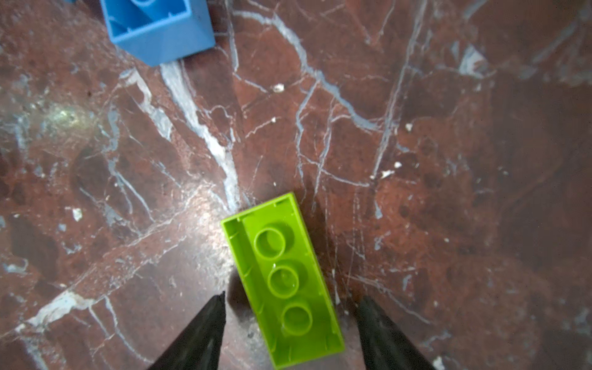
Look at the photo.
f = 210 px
Prompt: To pan the camera from the lime green lego at [266, 233] toward the blue lego at [161, 30], which way should it turn, right or left?
Response: left

Prompt: To approach the lime green lego at [266, 233] from the side away from the blue lego at [161, 30], do I come in from the right or left, in the camera view?
Response: right

Prompt: Which of the blue lego at [161, 30] or the lime green lego at [266, 233] survives longer if the picture is cropped upward from its bottom?
Response: the blue lego

